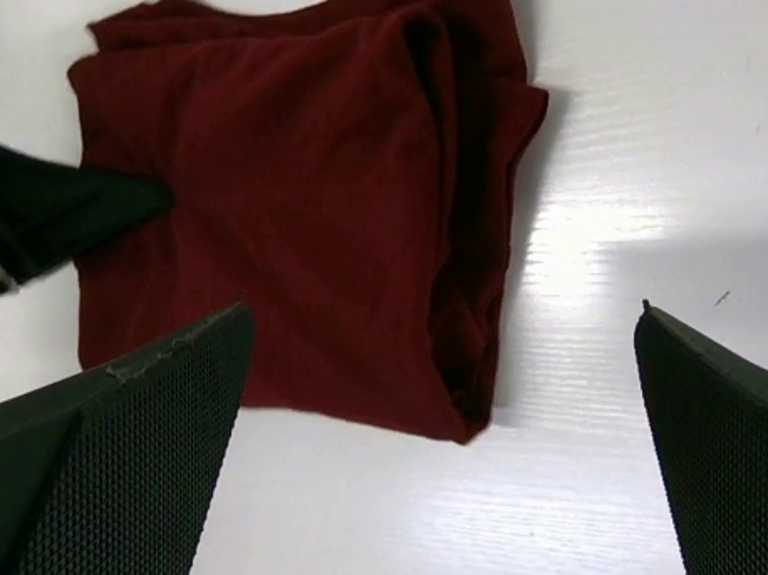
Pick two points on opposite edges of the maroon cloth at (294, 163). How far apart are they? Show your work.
Real size ~ 21.2 cm
Edges: (252, 404), (322, 4)
Apparent size = sqrt((322 - 252)**2 + (404 - 4)**2) = 406 px
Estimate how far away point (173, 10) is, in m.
0.381
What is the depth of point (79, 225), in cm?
34.9
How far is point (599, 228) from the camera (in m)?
0.285
